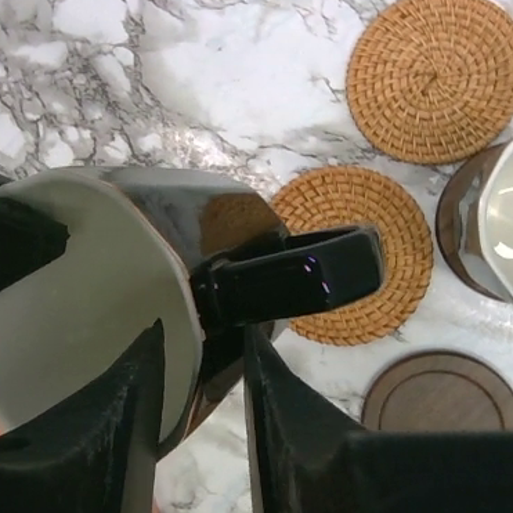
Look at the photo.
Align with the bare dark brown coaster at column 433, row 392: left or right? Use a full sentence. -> Relative to the gripper, the bare dark brown coaster at column 433, row 392 is on the right.
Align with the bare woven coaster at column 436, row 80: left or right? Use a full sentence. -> Relative to the gripper, the bare woven coaster at column 436, row 80 is on the right.
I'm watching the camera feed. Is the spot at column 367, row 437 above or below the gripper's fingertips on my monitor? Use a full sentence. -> In the photo, the spot at column 367, row 437 is below the gripper's fingertips.
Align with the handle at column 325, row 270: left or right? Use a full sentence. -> Relative to the gripper, the handle at column 325, row 270 is on the right.
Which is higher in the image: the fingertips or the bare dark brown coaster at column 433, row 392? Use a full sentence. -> In the image, the fingertips appear higher than the bare dark brown coaster at column 433, row 392.
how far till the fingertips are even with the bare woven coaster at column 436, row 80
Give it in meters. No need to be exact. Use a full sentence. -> For the fingertips to be even with the bare woven coaster at column 436, row 80, the arm must advance 0.20 m.
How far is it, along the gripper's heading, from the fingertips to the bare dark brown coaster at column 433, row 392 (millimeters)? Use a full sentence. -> The axial distance from the jaws to the bare dark brown coaster at column 433, row 392 is 65 mm.
